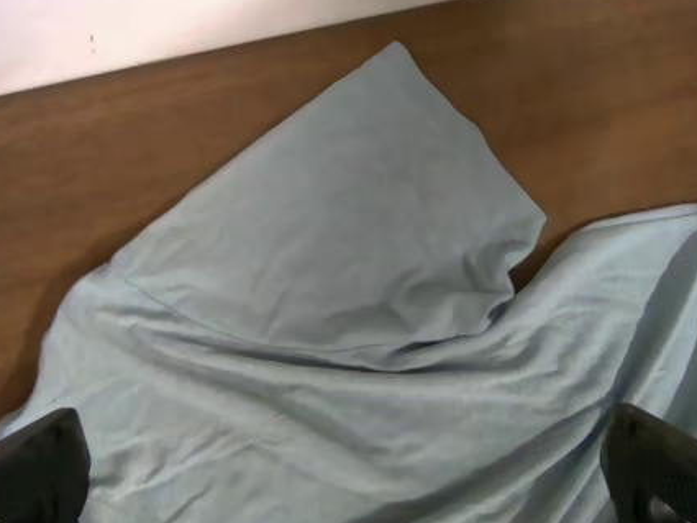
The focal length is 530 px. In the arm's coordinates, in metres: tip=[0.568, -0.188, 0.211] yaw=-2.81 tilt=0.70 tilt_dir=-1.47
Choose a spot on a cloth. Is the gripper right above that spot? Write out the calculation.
Cloth: at (320, 382)
Spot straight below the gripper: (275, 389)
Offset right in the image ≈ 0.026 m
Offset up in the image ≈ 0.004 m
Image right, in the arm's axes = (cos(yaw), sin(yaw)) = (cos(-2.81), sin(-2.81)) = (-0.946, -0.326)
Image up, in the arm's axes = (-sin(yaw), cos(yaw)) = (0.326, -0.946)
Move = offset right × image right + offset up × image up = 0.026 × (-0.946, -0.326) + 0.004 × (0.326, -0.946) = (-0.023, -0.012) m
Goal = tip + move = (0.568, -0.188) + (-0.023, -0.012) = (0.545, -0.200) m
Length of the move = √((-0.023)² + (-0.012)²) = 0.026 m
Lined up (within 0.02 m)? 0.026 ≥ 0.02, so no
